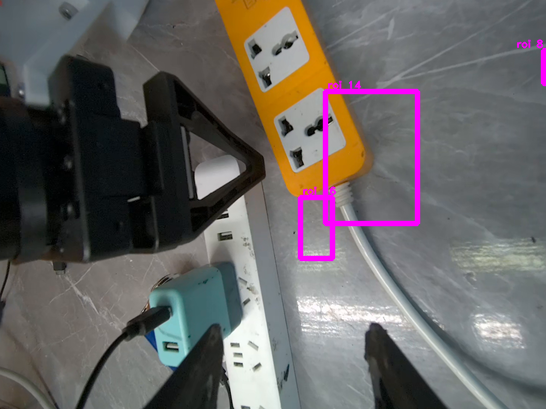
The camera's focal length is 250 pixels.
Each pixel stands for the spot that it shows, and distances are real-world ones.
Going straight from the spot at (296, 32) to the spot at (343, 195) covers 3.6 inches.
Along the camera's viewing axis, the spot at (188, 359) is 3.1 inches out.
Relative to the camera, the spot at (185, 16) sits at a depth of 8.5 inches.
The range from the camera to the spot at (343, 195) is 5.9 inches.
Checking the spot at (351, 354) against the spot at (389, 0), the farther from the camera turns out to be the spot at (351, 354).
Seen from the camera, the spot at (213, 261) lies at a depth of 7.4 inches.
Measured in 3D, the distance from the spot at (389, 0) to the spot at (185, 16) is 6.5 inches.
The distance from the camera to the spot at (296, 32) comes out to 5.5 inches.
